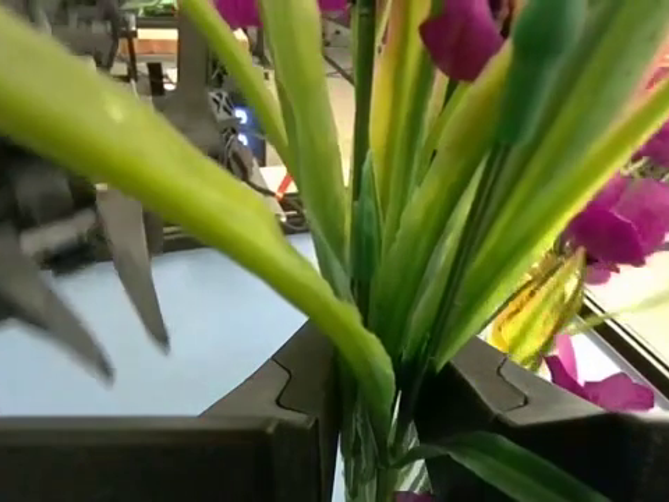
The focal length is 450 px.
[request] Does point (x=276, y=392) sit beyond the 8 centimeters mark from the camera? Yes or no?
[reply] no
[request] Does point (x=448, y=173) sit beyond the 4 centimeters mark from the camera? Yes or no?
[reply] yes
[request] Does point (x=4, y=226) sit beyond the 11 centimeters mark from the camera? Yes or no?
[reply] yes
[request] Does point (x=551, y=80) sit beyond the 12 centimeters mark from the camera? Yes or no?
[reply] no
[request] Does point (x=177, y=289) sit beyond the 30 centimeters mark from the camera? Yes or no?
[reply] yes
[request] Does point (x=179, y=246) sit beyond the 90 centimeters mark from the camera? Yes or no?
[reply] no
